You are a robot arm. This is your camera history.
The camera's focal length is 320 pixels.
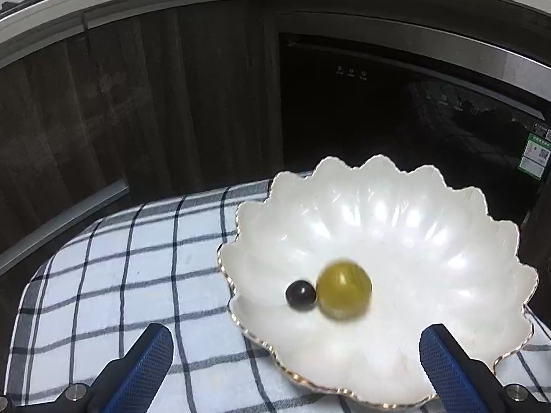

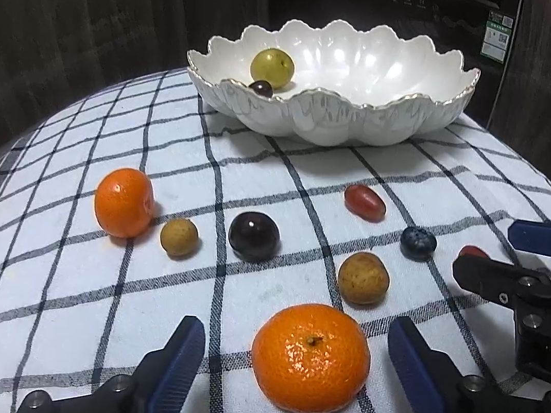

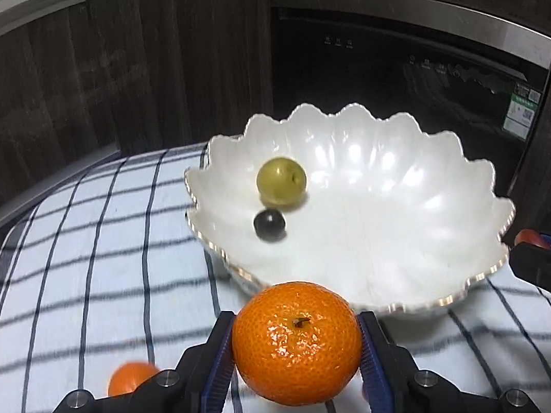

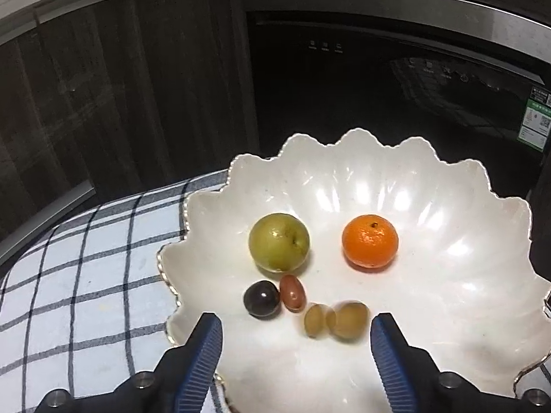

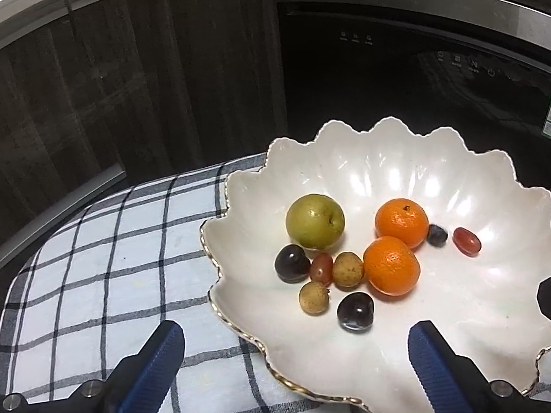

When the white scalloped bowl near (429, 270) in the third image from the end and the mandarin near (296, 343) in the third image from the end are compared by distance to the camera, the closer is the mandarin.
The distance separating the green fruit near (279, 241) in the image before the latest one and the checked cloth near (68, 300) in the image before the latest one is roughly 22.1 cm.
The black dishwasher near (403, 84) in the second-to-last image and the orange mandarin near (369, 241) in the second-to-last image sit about 33.0 cm from each other.
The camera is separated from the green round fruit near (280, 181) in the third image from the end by 29.3 cm.
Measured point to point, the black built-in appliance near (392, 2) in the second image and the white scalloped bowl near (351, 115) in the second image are 47.3 cm apart.
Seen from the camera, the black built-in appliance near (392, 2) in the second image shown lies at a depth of 45.3 cm.
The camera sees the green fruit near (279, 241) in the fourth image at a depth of 23.6 cm.
